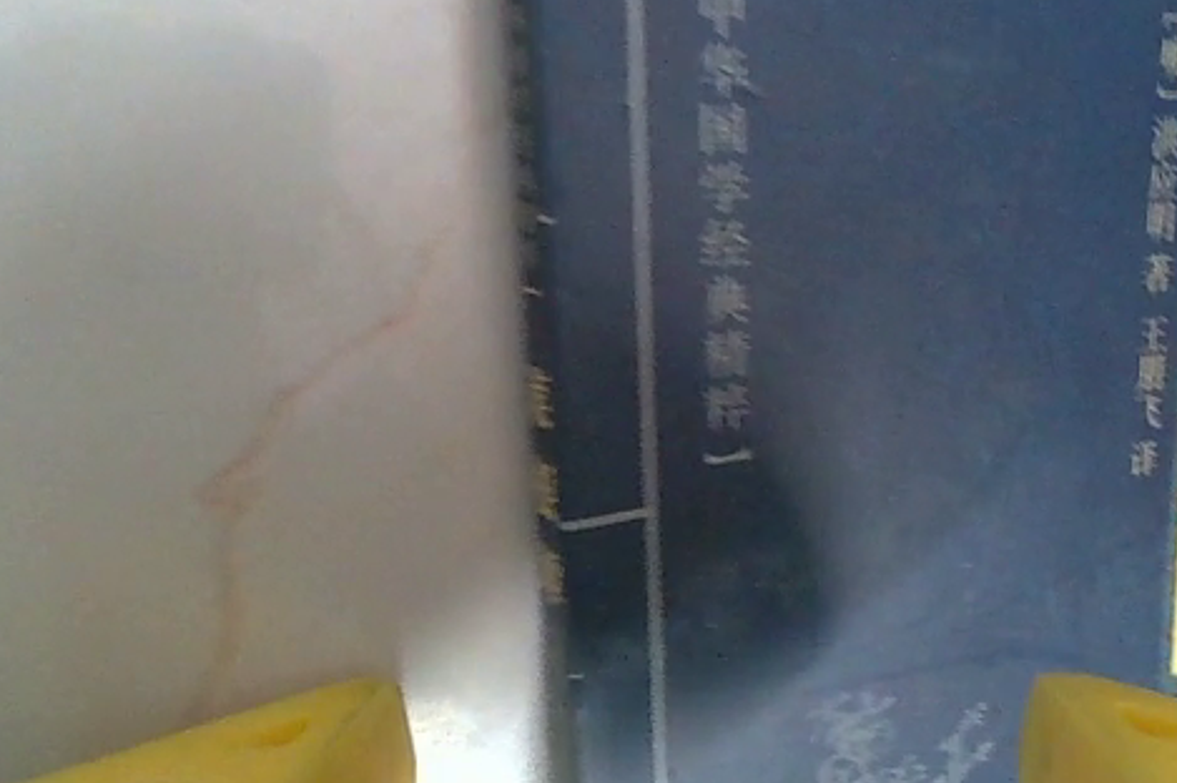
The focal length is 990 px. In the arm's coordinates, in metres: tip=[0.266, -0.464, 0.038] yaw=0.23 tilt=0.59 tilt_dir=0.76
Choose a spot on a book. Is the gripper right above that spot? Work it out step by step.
Book: at (949, 390)
Going straight down, the gripper lands at: (673, 690)
Gap right in the image ≈ 0.035 m
Gap up in the image ≈ 0.028 m
Image right, in the arm's axes = (cos(yaw), sin(yaw)) = (cos(0.23), sin(0.23)) = (0.974, 0.228)
Image up, in the arm's axes = (-sin(yaw), cos(yaw)) = (-0.228, 0.974)
Move = gap right * image right + gap up * image up = 0.035 * (0.974, 0.228) + 0.028 * (-0.228, 0.974) = (0.028, 0.035) m
Target = tip + move = (0.266, -0.464) + (0.028, 0.035) = (0.294, -0.429) m
Distance to move = sqrt(0.028^2 + 0.035^2) = 0.045 m
Lined up (within 0.02 m)? 0.045 >= 0.02, so no
